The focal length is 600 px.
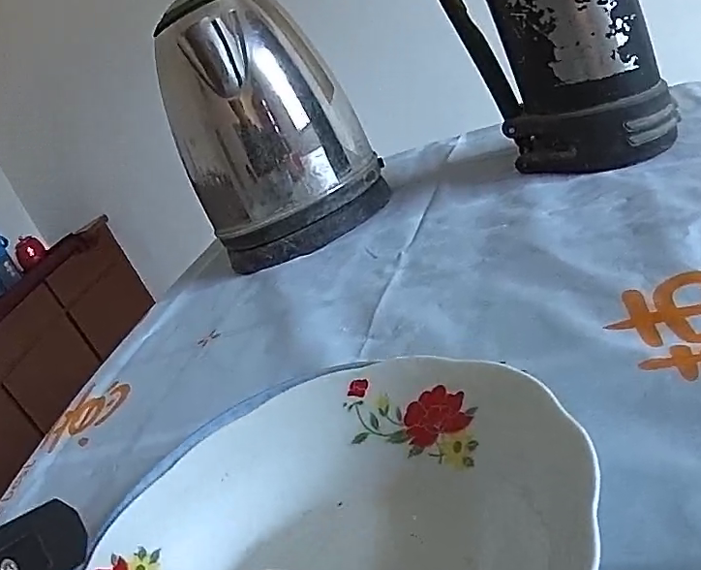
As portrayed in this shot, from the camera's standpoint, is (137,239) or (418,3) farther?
(137,239)

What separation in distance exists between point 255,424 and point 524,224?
22.0cm

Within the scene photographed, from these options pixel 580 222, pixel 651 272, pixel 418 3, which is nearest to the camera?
pixel 651 272

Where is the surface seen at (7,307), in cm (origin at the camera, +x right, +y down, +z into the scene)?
(-122.1, 0.9, 187.6)

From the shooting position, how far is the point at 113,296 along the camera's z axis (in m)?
2.303

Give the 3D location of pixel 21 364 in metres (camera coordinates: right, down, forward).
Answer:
(-1.154, 0.206, 1.848)

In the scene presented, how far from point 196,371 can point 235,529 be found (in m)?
0.199

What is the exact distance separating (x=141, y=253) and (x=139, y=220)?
0.517 feet

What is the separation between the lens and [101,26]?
6.171ft

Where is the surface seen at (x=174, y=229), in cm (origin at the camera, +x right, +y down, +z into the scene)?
(-68.6, -24.0, 227.2)

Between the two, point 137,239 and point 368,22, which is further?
point 137,239

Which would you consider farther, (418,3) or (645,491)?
(418,3)

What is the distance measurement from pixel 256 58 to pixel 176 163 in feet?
5.793

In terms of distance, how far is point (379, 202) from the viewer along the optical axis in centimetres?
51.1

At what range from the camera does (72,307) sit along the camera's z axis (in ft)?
6.888

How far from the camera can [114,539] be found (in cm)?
18.8

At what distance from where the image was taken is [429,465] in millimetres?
173

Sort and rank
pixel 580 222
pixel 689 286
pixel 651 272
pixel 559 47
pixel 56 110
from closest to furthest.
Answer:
pixel 689 286 < pixel 651 272 < pixel 580 222 < pixel 559 47 < pixel 56 110

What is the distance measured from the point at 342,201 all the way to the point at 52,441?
0.295 m

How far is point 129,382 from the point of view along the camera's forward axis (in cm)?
42.7

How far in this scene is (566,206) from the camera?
1.168 ft

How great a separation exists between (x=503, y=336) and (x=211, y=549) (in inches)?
6.05

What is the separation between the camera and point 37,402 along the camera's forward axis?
6.107 ft
